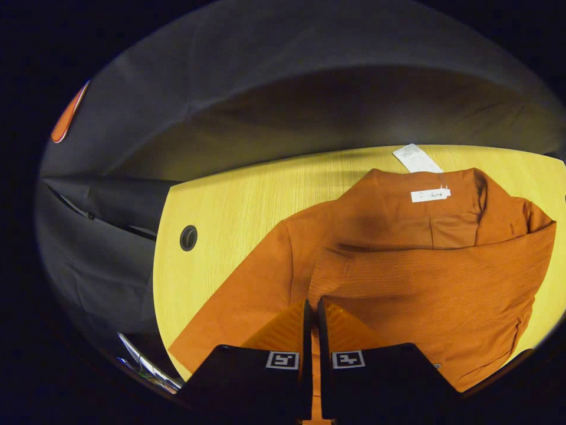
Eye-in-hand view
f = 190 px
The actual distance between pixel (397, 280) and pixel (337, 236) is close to 9.3 centimetres.
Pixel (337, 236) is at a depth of 22.1 centimetres.
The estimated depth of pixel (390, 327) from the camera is 13.9 centimetres.
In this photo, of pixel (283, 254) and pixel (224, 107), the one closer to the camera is pixel (224, 107).
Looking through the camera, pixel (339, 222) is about 22.8 centimetres away.
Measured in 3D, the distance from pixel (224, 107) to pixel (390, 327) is 31.5 centimetres.
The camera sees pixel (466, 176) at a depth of 17.2 centimetres.
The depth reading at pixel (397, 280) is 16.3 centimetres.
